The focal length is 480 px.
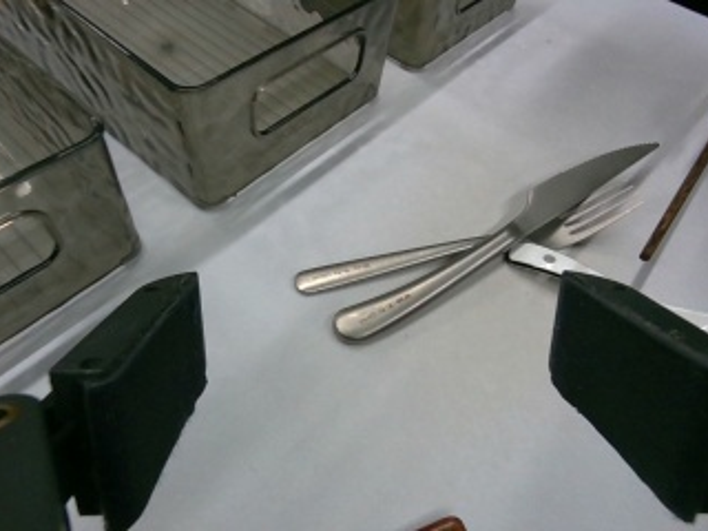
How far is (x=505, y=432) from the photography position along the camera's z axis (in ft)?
0.687

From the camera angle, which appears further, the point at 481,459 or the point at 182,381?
the point at 481,459

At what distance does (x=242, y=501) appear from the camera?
0.181m

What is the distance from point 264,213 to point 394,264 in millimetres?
75

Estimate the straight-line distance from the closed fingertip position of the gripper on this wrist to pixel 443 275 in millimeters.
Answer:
138

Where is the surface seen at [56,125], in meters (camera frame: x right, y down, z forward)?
(-0.134, -0.063, 0.210)

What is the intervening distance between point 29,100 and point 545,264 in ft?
0.858

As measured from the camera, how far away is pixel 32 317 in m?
0.201

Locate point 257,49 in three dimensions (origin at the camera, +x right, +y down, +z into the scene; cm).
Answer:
(-6.7, -15.0, 33.1)

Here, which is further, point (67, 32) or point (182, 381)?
point (67, 32)

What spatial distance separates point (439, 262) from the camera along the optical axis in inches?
10.02

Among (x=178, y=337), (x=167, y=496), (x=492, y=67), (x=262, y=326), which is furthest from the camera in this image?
(x=492, y=67)

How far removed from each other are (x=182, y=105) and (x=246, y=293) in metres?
0.088

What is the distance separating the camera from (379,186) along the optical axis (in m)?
0.279

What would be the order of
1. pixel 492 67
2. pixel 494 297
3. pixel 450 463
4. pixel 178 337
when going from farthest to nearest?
1. pixel 492 67
2. pixel 494 297
3. pixel 450 463
4. pixel 178 337

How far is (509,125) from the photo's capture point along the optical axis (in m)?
0.325

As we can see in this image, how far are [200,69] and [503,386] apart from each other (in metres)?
0.266

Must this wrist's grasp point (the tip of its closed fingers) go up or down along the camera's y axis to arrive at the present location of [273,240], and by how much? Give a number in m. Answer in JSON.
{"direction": "up", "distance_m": 0.021}

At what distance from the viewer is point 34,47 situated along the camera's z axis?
0.879 feet

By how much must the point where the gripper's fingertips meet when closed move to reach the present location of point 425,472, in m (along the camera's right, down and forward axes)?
(0.023, 0.077, 0.082)

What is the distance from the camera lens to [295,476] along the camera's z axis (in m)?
0.188

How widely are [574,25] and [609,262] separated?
24.8cm

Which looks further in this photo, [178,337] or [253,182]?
[253,182]

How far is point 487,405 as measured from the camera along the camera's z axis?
21.5cm

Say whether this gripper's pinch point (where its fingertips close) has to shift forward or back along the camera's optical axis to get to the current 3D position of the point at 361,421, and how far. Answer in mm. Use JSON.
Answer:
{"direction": "forward", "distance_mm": 90}

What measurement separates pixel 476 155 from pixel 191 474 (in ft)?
0.780

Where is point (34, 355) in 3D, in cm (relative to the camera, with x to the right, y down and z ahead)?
(-13.6, 3.8, 19.9)
